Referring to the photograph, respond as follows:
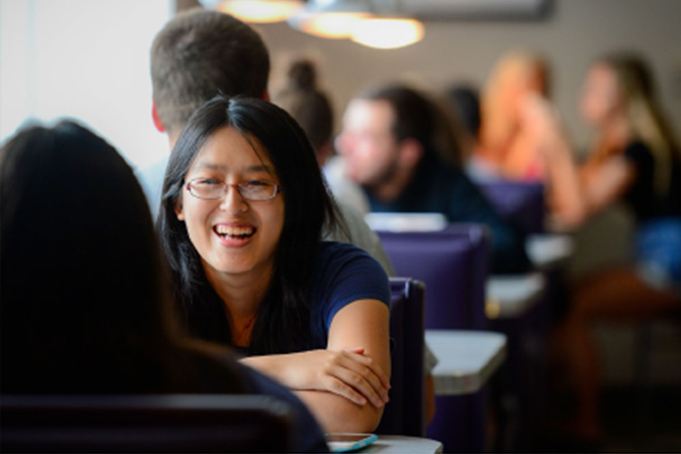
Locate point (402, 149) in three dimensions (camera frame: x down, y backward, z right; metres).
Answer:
(-0.27, -6.60, 0.22)

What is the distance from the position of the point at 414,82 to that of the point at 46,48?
3.04 metres

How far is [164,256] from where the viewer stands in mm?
3040

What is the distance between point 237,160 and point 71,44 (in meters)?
2.28

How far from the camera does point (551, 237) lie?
905 cm

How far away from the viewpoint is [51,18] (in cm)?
491

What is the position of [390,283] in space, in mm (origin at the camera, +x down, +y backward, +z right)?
(100, -3291, 89)

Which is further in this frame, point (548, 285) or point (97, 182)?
point (548, 285)

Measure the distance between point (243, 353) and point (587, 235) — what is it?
755 cm

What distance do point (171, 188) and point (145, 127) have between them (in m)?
2.51

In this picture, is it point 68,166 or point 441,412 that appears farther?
point 441,412

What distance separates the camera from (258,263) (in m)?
3.01

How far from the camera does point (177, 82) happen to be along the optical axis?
3.77m

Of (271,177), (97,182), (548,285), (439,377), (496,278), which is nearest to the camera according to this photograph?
(97,182)

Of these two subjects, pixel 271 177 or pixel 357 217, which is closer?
pixel 271 177

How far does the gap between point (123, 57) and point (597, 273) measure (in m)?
4.71

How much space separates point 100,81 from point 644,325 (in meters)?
4.54

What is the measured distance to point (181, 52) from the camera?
3787 millimetres

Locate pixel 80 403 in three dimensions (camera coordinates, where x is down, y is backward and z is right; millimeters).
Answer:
(136, -1436, -200)

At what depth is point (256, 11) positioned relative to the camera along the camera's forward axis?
26.6ft

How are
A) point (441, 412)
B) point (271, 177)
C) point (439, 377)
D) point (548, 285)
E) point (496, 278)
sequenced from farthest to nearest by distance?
1. point (548, 285)
2. point (496, 278)
3. point (441, 412)
4. point (439, 377)
5. point (271, 177)

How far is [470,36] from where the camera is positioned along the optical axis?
11.2 metres

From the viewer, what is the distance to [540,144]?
1032 centimetres
